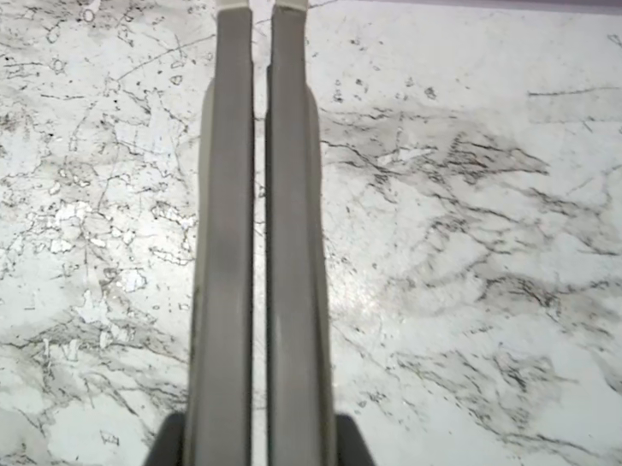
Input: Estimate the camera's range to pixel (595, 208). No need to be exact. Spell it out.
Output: twenty-five centimetres
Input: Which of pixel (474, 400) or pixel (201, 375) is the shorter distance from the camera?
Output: pixel (201, 375)
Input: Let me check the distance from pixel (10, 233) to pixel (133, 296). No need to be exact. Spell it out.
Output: seven centimetres
